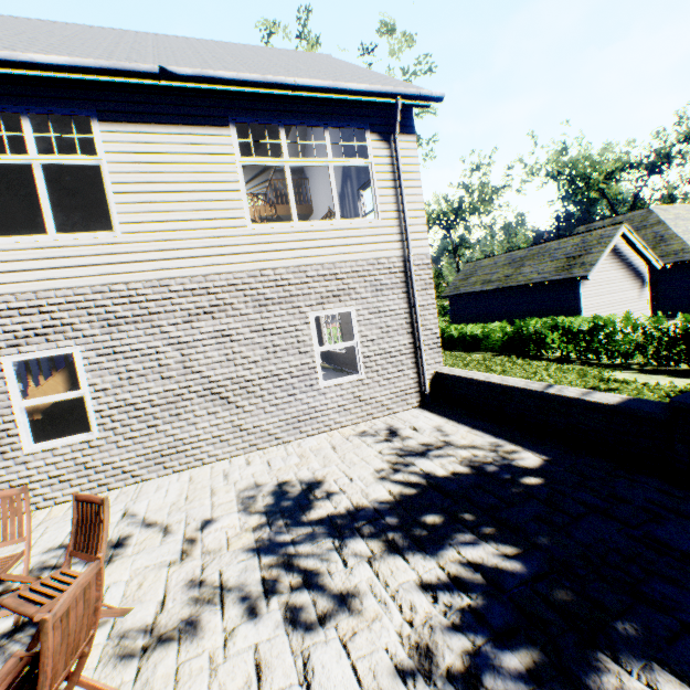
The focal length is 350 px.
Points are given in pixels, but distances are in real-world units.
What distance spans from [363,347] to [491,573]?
16.7 feet

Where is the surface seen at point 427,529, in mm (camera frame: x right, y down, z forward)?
(915, 2034, 3894)

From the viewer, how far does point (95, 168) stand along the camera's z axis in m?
8.53

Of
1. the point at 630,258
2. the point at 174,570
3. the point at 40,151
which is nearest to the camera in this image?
the point at 174,570

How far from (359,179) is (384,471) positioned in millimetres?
8577

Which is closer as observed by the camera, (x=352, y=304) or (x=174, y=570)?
(x=174, y=570)

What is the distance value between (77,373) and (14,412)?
99cm

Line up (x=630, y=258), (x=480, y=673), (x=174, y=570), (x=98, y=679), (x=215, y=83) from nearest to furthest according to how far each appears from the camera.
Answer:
1. (x=480, y=673)
2. (x=98, y=679)
3. (x=174, y=570)
4. (x=215, y=83)
5. (x=630, y=258)

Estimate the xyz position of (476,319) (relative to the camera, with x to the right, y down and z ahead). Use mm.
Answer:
(9016, -1743, 24142)

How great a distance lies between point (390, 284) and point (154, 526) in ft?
20.0

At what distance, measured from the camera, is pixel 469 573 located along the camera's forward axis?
10.5 feet

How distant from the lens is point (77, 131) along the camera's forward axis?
23.0 feet

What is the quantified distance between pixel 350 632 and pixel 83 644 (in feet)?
6.03

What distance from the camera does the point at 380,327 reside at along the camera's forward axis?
25.9ft

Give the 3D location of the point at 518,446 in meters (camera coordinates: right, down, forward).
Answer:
(2.73, 1.60, 5.55)

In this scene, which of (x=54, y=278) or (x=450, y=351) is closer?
(x=54, y=278)

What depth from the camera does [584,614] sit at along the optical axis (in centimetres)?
265

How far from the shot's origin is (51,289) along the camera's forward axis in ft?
19.0

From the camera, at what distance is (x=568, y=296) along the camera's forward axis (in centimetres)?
1770

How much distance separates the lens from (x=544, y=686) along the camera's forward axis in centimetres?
222

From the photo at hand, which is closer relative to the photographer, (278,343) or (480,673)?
(480,673)

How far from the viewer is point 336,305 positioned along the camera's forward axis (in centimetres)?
750

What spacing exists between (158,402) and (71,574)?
3.45 m
